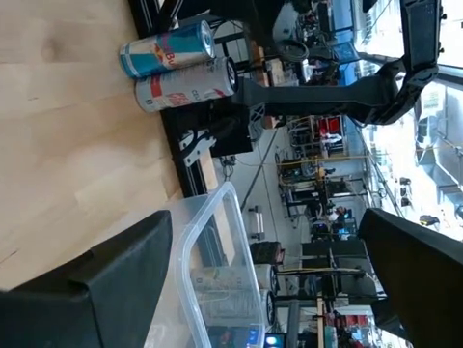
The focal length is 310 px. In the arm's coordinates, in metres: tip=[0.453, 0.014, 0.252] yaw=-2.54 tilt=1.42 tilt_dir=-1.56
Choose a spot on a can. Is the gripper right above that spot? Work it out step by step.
Can: pixel (173, 49)
Where the gripper would land: left of the image
Error right in the image ≈ 0.129 m
Error up in the image ≈ 0.338 m
Image right, in the arm's axes = (cos(yaw), sin(yaw)) = (cos(-2.54), sin(-2.54)) = (-0.824, -0.566)
Image up, in the arm's axes = (-sin(yaw), cos(yaw)) = (0.566, -0.824)
Move = error right · image right + error up · image up = 0.129 · (-0.824, -0.566) + 0.338 · (0.566, -0.824) = (0.085, -0.352) m
New position = tip + move = (0.453, 0.014) + (0.085, -0.352) = (0.538, -0.338) m
Distance to move = √(0.085² + (-0.352)²) = 0.362 m
Lined up (within 0.02 m)? 0.362 ≥ 0.02, so no
